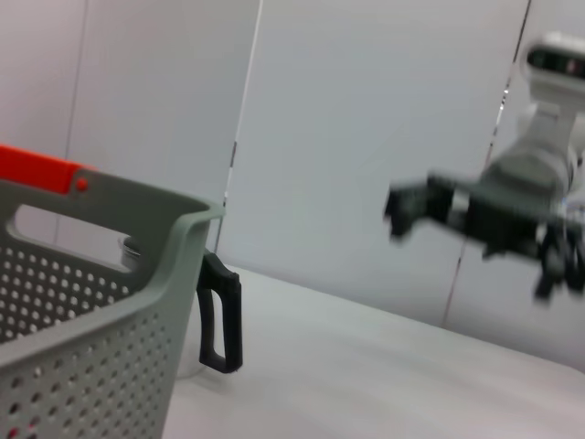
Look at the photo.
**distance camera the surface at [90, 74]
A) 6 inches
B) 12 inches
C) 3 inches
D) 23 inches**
D

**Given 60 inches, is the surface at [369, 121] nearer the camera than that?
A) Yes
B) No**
A

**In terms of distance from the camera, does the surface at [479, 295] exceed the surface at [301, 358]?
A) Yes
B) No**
A

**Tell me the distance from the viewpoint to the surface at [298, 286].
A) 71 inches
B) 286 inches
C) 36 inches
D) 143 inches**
C

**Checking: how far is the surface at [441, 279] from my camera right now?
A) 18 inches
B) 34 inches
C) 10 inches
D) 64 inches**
B

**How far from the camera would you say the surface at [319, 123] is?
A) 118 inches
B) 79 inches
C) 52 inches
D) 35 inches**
D

